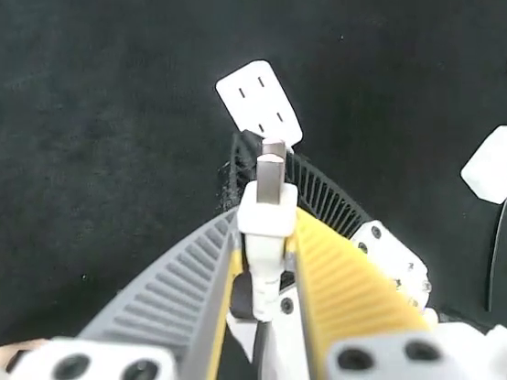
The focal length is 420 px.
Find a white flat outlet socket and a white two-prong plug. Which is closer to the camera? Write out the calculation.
White flat outlet socket: at (259, 103), depth ≈ 24.2 cm
White two-prong plug: at (269, 201), depth ≈ 12.0 cm
Comparison: 12.0 < 24.2
Closer to the camera: white two-prong plug
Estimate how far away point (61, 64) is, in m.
0.215
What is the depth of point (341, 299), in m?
0.088
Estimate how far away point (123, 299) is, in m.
0.088
